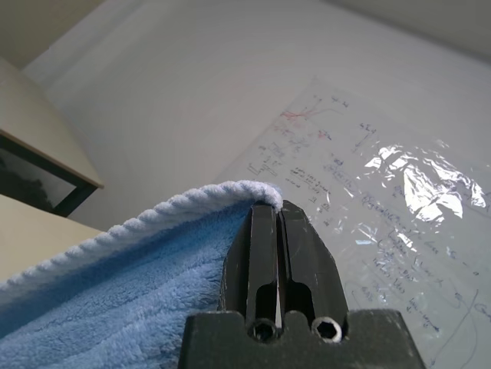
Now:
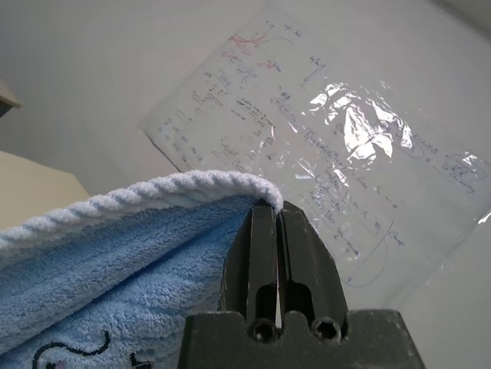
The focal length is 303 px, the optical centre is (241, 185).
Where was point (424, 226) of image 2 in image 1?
out of view
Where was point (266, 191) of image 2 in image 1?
moved
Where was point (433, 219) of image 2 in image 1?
out of view
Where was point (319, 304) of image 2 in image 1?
on the gripper
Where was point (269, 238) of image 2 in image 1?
on the gripper
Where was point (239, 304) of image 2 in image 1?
on the gripper
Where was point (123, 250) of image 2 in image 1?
hidden
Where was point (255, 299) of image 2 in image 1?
on the gripper
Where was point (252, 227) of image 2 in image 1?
on the gripper
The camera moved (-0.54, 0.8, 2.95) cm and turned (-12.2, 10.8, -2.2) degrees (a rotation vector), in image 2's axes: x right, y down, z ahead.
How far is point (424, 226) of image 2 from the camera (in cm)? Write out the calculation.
Match in image 1: out of view, so can't triangulate
Depth ≈ 93.1 cm
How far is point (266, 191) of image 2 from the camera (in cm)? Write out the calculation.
Match in image 1: it moved, so can't triangulate
Depth ≈ 12.0 cm
